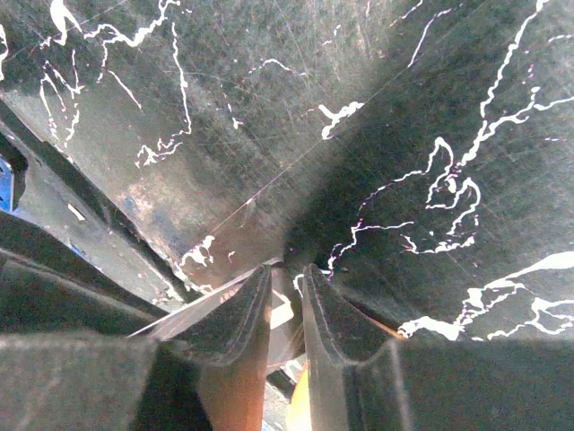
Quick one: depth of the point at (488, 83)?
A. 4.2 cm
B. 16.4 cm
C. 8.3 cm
C
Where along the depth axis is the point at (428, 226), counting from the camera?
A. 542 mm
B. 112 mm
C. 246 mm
B
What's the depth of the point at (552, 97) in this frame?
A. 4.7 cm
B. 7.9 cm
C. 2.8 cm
B
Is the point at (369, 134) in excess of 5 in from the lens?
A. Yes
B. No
B
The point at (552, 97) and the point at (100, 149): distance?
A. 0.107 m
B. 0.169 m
B
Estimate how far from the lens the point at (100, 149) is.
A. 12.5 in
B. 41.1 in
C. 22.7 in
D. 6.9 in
D
